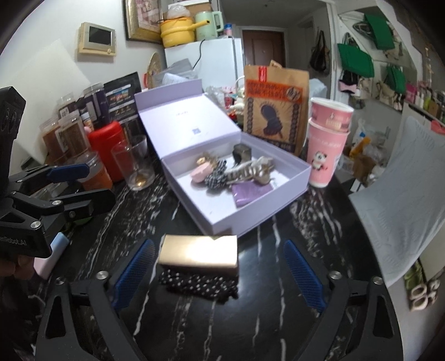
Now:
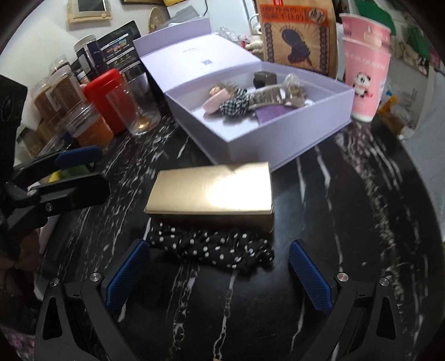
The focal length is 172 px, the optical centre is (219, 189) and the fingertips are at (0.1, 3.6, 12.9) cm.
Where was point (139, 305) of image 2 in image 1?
[152, 322]
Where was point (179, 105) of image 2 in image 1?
[172, 175]
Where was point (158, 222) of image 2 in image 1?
[167, 269]
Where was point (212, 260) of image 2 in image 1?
[202, 292]
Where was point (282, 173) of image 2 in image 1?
[246, 237]
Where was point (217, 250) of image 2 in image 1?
[205, 286]
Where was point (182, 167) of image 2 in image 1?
[179, 232]
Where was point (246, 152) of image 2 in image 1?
[223, 229]
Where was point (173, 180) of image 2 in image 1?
[175, 243]
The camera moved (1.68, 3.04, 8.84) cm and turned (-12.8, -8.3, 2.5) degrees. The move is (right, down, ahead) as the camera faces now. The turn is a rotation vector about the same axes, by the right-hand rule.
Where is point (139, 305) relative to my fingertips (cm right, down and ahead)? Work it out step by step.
Match in image 1: (152, 322)
Lens distortion: significant, but it mostly cancels in the depth
Without the rotation = (152, 322) rotated by (12.8, 8.3, -2.5) degrees = (190, 267)
Parallax in x = 190 - 139 = 51 px
Pixels from centre = 190 - 219 = -29 px
Depth = (focal length × move right - pixels from centre × move ahead) / parallax = (172 × 1.68 - (-29) × 8.84) / 51 = (288.96 - (-256.36)) / 51 = 545.32 / 51 = 10.7 cm
Right of the camera ≈ -6.6 cm
Down from the camera ≈ 9.6 cm
Offset = (right, down, depth) - fingertips = (-6.6, 9.6, 10.7) - (0.1, 3.6, 12.9) = (-6.7, 6.0, -2.2) cm
If I closed now, would that point be between the fingertips? no
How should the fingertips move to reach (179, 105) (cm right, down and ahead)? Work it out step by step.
Match in image 1: (172, 175)
Lens distortion: too large to triangulate
Depth ≈ 20.5 cm
Right of the camera ≈ -5.3 cm
Down from the camera ≈ -11.2 cm
Offset = (right, down, depth) - fingertips = (-5.3, -11.2, 20.5) - (0.1, 3.6, 12.9) = (-5.4, -14.8, 7.6) cm
If I closed now, would that point be between the fingertips? no
